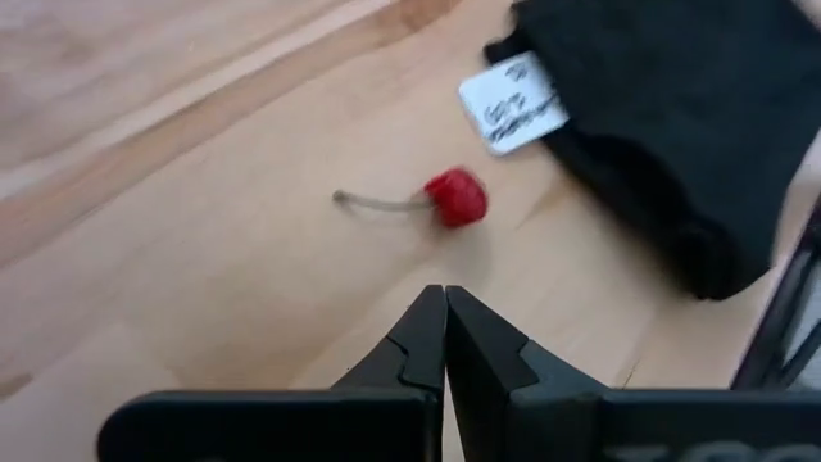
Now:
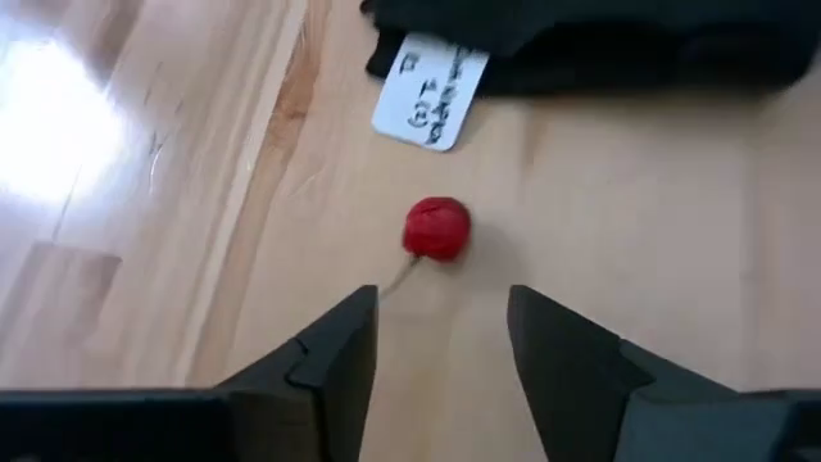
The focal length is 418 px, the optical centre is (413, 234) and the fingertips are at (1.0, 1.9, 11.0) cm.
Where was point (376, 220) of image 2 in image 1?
[410, 153]
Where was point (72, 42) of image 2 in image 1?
out of view
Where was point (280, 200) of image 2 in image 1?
[348, 69]
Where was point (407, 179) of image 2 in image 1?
[453, 147]
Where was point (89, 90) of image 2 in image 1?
out of view
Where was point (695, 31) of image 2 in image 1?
[701, 218]
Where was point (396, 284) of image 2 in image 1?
[392, 210]
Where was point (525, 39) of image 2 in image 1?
[608, 132]
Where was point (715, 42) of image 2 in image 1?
[701, 237]
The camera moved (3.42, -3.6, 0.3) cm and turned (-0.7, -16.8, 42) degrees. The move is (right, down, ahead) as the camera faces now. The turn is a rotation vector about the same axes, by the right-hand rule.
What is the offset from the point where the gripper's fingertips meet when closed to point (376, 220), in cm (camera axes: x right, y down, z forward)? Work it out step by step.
Match in image 1: (410, 153)
Lens distortion: small
Corrected for the turn = (410, 153) rotated by (0.7, 16.8, -42) degrees = (467, 126)
Disparity in y = 126 - 220 = -94 px
Pixels from centre = 126 - 234 = -108 px
Depth = (focal length · move down - pixels from centre · move ahead) / disparity = (418 · (-3.6) - (-108) · 0.3) / (-94) = (-1504.8 - (-32.4)) / (-94) = -1472.4 / (-94) = 15.7 cm
Right of the camera = (x - centre x) · depth / focal length = (376 - 413) · 15.7 / 418 = -1.4 cm
Down from the camera = (y - centre y) · depth / focal length = (220 - 234) · 15.7 / 418 = -0.5 cm
From the fingertips = (right, down, depth) - fingertips = (-1.4, -0.5, 15.7) - (1.0, 1.9, 11.0) = (-2.4, -2.4, 4.7) cm
Between the fingers? no
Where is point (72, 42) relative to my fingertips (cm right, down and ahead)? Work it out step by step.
Match in image 1: out of view, so can't triangulate
Depth ≈ 20.5 cm
Right of the camera ≈ -17.0 cm
Down from the camera ≈ -9.5 cm
From the fingertips = (right, down, depth) - fingertips = (-17.0, -9.5, 20.5) - (1.0, 1.9, 11.0) = (-18.0, -11.4, 9.5) cm
Between the fingers? no
